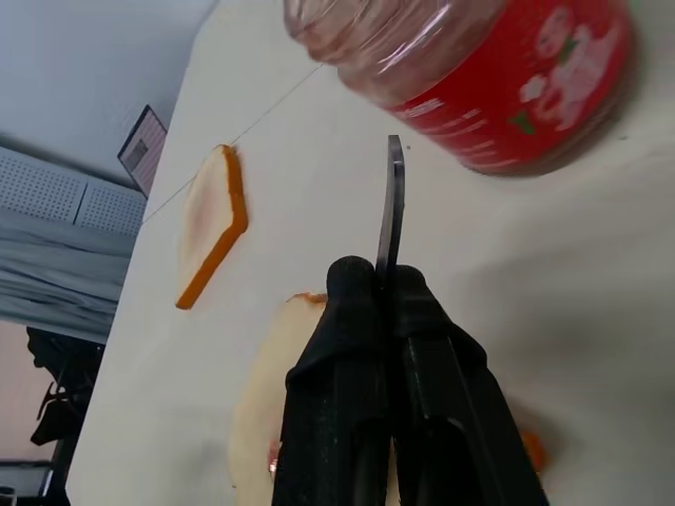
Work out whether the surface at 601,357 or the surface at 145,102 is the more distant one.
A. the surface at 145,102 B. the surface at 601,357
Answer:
A. the surface at 145,102
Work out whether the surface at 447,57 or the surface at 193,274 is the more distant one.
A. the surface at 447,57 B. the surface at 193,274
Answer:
B. the surface at 193,274
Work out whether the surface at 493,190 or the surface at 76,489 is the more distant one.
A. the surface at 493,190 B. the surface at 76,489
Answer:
B. the surface at 76,489
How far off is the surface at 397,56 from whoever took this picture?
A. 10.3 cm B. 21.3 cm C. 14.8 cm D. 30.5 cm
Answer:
A. 10.3 cm
